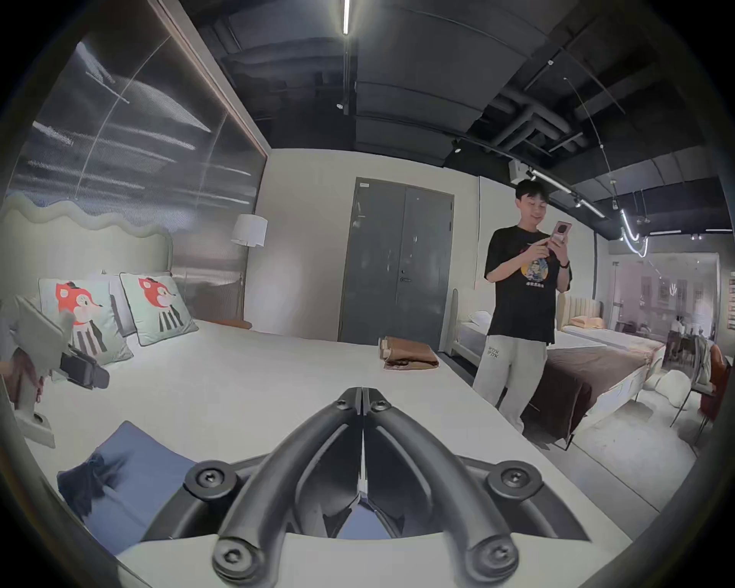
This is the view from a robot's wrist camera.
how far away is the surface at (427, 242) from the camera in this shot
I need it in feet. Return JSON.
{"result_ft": 9.5}
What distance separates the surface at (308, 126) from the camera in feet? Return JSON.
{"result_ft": 8.7}
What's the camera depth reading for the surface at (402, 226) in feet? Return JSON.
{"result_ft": 9.4}
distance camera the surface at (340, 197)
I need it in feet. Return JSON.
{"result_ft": 9.1}
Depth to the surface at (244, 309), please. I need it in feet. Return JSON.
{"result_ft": 9.0}
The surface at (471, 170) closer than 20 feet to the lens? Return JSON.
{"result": true}
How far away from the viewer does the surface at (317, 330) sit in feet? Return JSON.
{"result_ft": 9.4}
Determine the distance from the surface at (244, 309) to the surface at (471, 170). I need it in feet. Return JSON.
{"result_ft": 13.3}
